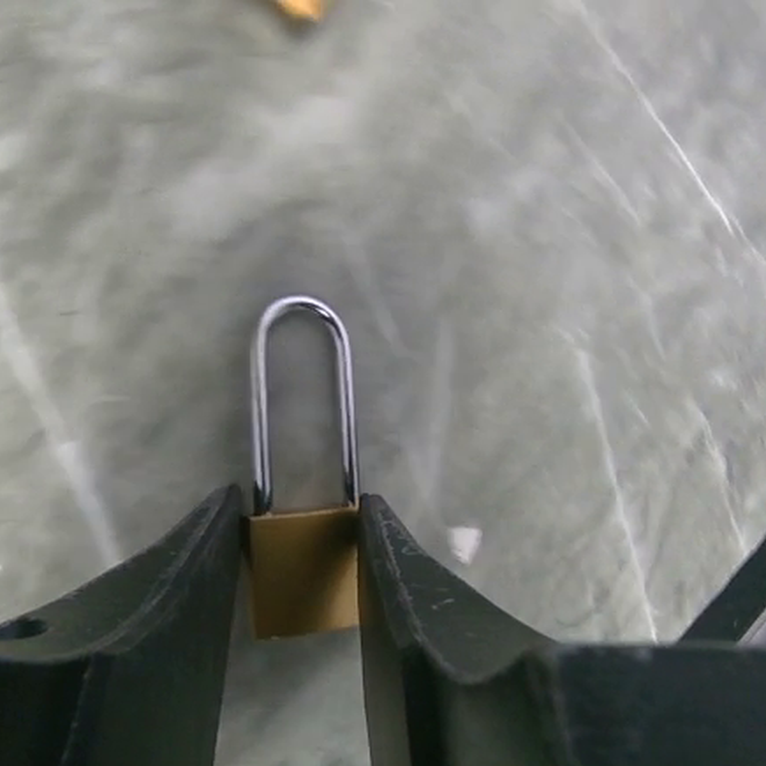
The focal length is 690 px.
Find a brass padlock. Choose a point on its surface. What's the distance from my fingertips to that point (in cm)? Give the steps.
Where the fingertips would meet: pixel (297, 509), depth ≈ 14.9 cm
Brass padlock: pixel (305, 550), depth ≈ 15.0 cm
Forward = object depth - fingertip depth = 15.0 - 14.9 = 0.1 cm
Right of the fingertips ≈ 0.2 cm
Down from the fingertips ≈ 0.9 cm
Straight-line distance = √(forward² + right² + down²) = √(0.1² + 0.2² + 0.9²) = 0.9 cm
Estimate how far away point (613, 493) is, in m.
0.18
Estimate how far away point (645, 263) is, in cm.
17.9
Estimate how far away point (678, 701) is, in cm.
3.2
